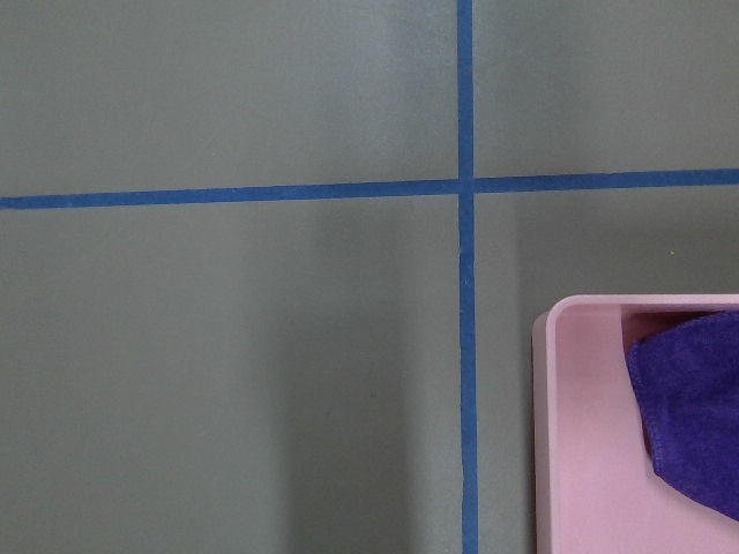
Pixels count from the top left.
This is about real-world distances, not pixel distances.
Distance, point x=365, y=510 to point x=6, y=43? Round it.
44 cm
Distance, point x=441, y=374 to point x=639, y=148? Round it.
19 cm
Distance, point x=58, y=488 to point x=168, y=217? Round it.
21 cm
